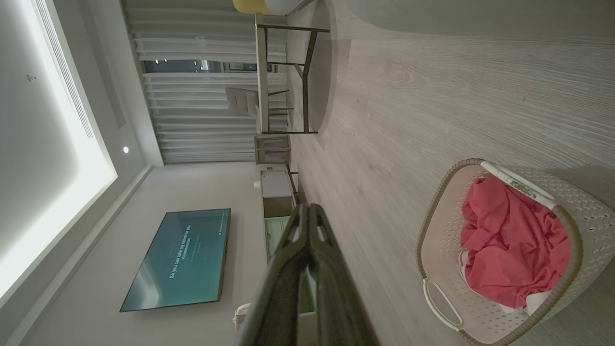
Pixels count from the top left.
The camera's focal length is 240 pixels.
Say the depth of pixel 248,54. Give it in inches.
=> Roughly 146.6 in.
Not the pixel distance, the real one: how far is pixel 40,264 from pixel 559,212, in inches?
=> Roughly 135.6 in.
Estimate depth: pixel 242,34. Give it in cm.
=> Roughly 355.4 cm.
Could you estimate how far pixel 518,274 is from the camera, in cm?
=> Roughly 37.6 cm.
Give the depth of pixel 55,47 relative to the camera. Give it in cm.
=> Roughly 250.9 cm.
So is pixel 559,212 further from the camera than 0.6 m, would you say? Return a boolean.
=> False
